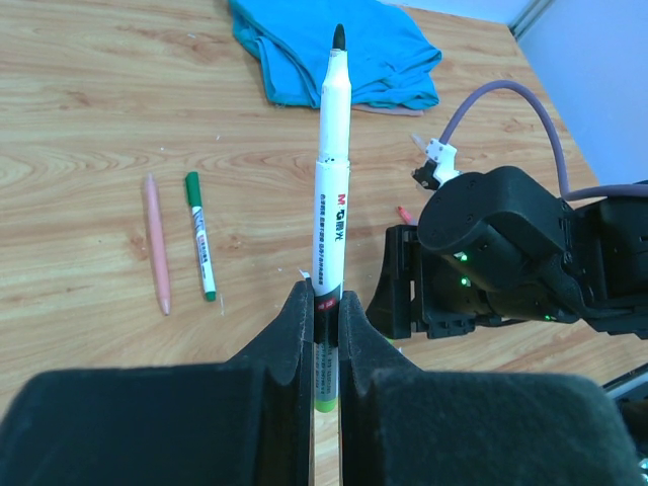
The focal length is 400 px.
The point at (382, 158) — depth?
0.544 m
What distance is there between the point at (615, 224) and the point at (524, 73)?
0.701 m
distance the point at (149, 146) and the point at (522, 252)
0.380 m
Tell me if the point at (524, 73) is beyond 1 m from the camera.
no
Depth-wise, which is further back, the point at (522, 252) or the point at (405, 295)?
the point at (405, 295)
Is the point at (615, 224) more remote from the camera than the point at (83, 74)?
no
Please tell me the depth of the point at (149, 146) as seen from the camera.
0.423 m
